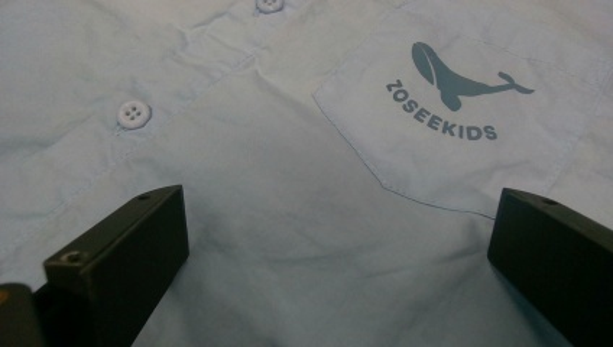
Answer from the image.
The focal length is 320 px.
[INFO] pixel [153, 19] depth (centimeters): 26.6
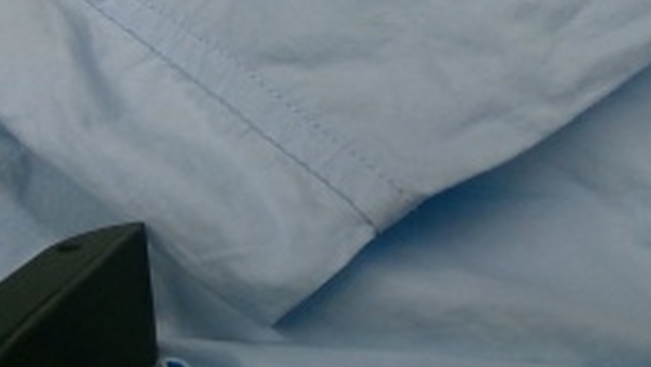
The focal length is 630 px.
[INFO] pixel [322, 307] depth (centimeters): 9.2
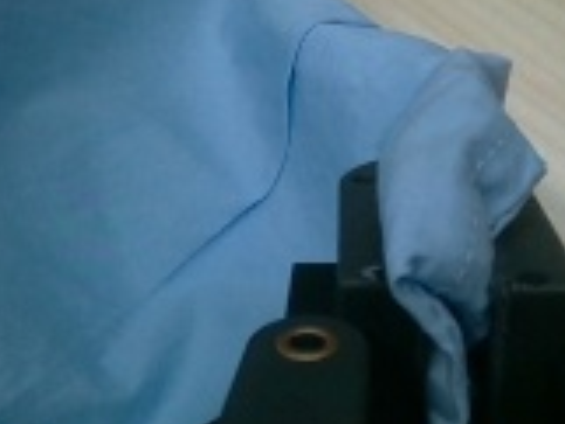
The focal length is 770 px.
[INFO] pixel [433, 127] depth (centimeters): 9.1
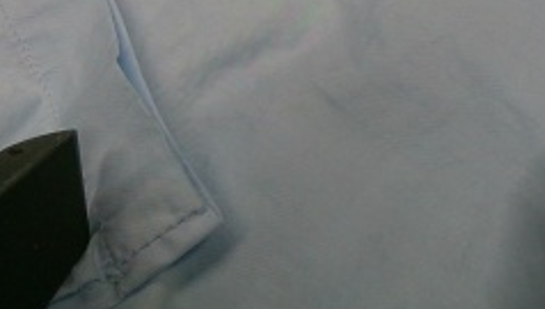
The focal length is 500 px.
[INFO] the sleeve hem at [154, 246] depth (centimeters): 9.7
